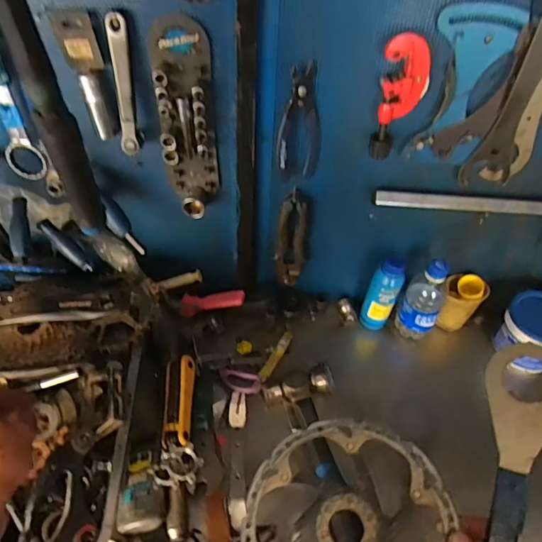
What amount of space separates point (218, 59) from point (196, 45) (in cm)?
3.1

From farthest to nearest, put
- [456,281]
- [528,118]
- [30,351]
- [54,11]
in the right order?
[456,281] > [30,351] > [528,118] > [54,11]

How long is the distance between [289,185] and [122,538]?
0.51m

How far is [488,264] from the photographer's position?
0.78m

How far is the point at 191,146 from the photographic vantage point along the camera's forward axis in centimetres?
62.0

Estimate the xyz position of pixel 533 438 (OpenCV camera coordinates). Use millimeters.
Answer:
(243, 155, 438)

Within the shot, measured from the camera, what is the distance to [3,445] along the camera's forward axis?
0.45 m

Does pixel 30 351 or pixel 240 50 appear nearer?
pixel 240 50

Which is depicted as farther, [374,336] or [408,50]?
[374,336]

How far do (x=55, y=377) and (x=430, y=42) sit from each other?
2.051 ft

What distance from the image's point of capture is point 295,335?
821mm

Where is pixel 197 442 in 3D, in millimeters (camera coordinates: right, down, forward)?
(-100, 233, 644)

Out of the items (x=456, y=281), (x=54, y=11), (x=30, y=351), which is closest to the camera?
(x=54, y=11)

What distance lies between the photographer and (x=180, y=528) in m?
0.58

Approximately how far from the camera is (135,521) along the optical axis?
57.5 centimetres

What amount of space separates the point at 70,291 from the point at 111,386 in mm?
187

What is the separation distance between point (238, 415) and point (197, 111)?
0.43 m

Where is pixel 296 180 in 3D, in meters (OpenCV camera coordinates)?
(0.036, -0.130, 0.678)

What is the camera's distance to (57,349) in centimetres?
67.4

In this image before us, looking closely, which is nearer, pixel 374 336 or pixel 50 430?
pixel 50 430

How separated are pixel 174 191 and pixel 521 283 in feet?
1.96

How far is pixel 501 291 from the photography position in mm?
818

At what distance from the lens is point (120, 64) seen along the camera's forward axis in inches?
21.59
